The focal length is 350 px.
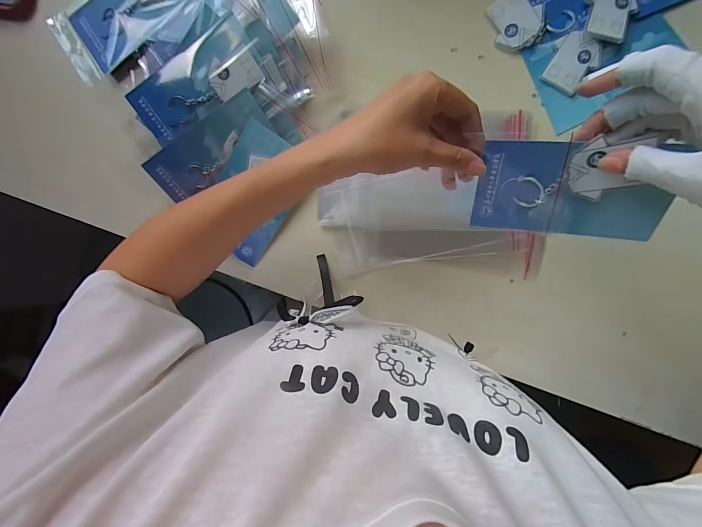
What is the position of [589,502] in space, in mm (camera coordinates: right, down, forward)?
(133, 133, 197)

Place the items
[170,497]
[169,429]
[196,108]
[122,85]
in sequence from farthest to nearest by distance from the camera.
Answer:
1. [122,85]
2. [196,108]
3. [169,429]
4. [170,497]

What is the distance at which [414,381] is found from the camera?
241 mm

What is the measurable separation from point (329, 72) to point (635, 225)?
30.3 centimetres

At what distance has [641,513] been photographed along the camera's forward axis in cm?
22.2

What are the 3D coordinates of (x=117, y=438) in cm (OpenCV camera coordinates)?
(-11.8, 8.9, 16.8)

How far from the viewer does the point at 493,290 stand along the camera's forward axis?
37.4 cm

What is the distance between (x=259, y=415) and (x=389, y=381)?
0.090 m

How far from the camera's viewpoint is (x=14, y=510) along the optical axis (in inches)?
4.90

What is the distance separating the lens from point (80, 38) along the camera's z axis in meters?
0.383

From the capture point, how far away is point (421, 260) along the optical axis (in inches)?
14.88

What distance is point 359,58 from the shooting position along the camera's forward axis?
0.357 metres

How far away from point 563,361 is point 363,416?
11.13 inches

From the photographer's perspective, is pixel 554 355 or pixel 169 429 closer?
pixel 169 429

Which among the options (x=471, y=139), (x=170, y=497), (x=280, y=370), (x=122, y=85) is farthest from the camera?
(x=122, y=85)

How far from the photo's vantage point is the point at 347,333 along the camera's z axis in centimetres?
26.1

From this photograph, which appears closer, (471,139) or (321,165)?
(321,165)

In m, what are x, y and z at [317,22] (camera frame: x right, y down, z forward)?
(-0.034, -0.238, 0.346)

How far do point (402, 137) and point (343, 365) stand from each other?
0.160 metres

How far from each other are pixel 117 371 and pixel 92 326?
5.0 centimetres

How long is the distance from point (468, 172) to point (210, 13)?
0.981ft

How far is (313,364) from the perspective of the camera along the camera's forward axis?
223mm

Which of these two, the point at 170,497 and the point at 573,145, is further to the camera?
the point at 573,145
